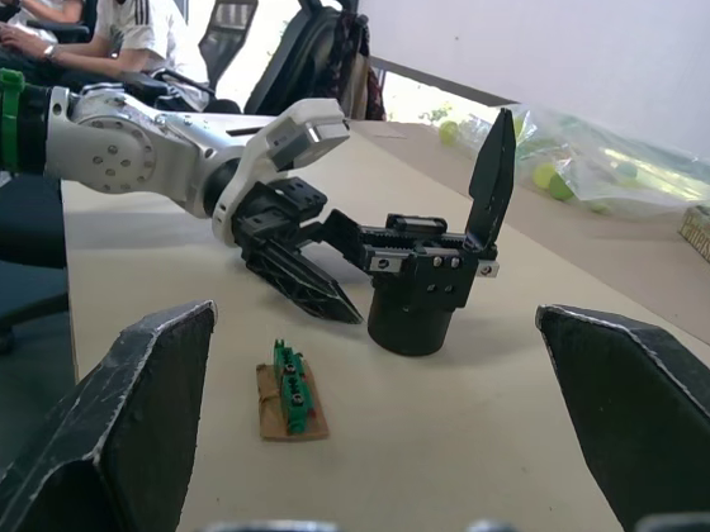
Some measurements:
<question>What's the z-distance of the spot at pixel (79, 126) from the camera?
A) 107.8 centimeters
B) 57.5 centimeters
C) 30.7 centimeters
D) 16.4 centimeters</question>
<answer>C) 30.7 centimeters</answer>
<question>How far away from the viewer does the spot at pixel (294, 90) sit?
A) 158.9 centimeters
B) 101.7 centimeters
C) 65.1 centimeters
D) 248.2 centimeters</question>
<answer>B) 101.7 centimeters</answer>
<question>distance from camera to the spot at pixel (384, 162)?
A) 62.0 centimeters
B) 105.5 centimeters</question>
<answer>A) 62.0 centimeters</answer>
<question>If I'm looking through this camera, how far away is the spot at pixel (406, 252)?
A) 39.9 centimeters
B) 25.8 centimeters
C) 95.0 centimeters
D) 61.6 centimeters</question>
<answer>B) 25.8 centimeters</answer>
